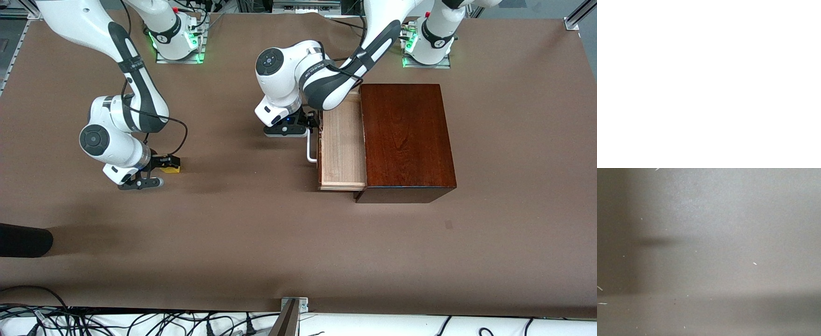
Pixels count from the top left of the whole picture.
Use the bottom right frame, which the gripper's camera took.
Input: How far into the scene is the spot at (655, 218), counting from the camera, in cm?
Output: 27.1
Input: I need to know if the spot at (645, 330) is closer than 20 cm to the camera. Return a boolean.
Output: False
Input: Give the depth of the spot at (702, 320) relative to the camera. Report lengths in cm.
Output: 27.4
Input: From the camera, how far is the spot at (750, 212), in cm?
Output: 26.7
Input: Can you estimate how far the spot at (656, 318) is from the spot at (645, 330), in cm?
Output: 2.1
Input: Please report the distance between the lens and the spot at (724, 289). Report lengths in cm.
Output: 27.1
